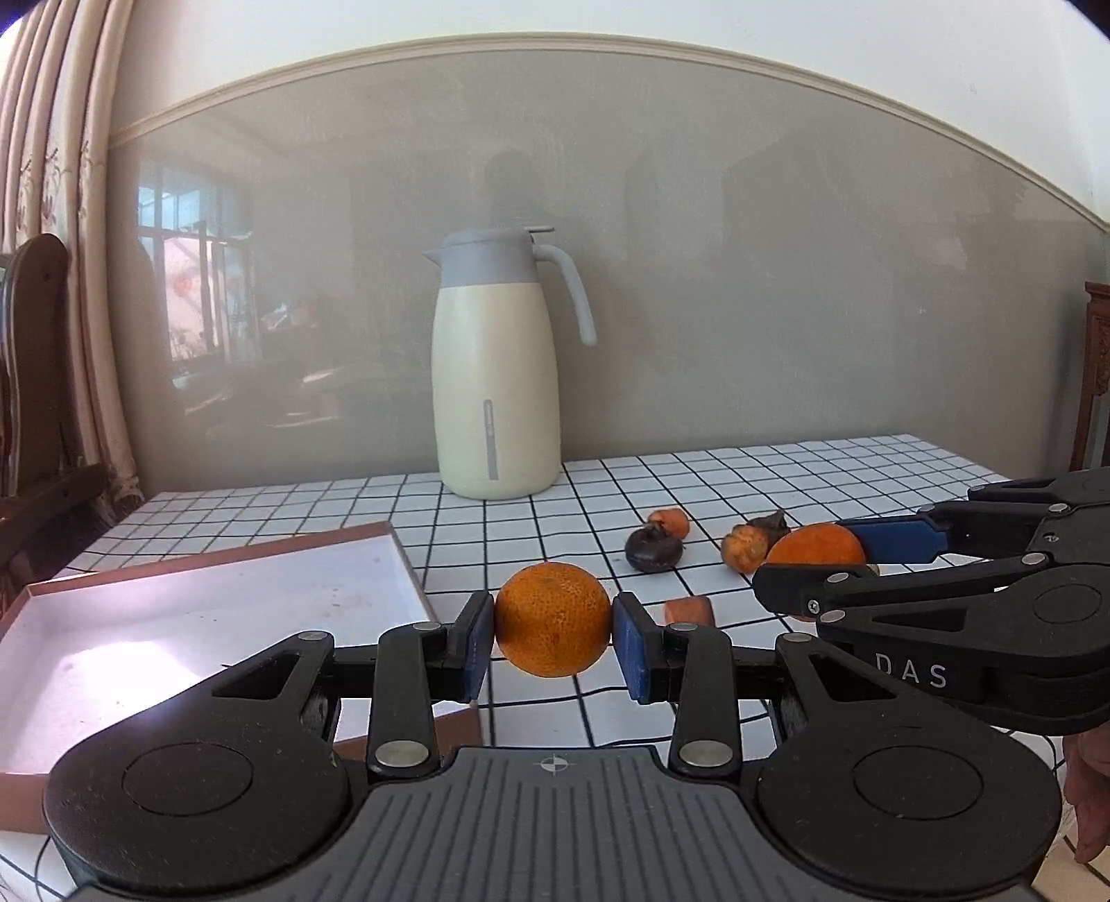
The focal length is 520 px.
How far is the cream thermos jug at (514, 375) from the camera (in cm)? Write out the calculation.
True size ≈ 27.1 cm
Edges: (507, 227), (521, 496)
Size in the image = √((521 − 507)² + (496 − 227)²) = 269 px
Depth = focal length × true size / size in the image = 520 × 27.1 / 269 = 52.4 cm
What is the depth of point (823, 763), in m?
0.054
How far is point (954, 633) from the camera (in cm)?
8.5
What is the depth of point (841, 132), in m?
0.560
